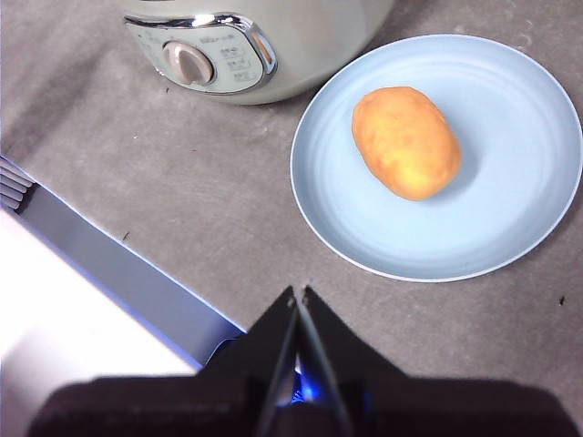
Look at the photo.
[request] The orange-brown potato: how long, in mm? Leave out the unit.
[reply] 84
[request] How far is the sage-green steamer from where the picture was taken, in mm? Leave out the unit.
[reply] 293
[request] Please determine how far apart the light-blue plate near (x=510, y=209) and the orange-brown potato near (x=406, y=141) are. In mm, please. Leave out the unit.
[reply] 89
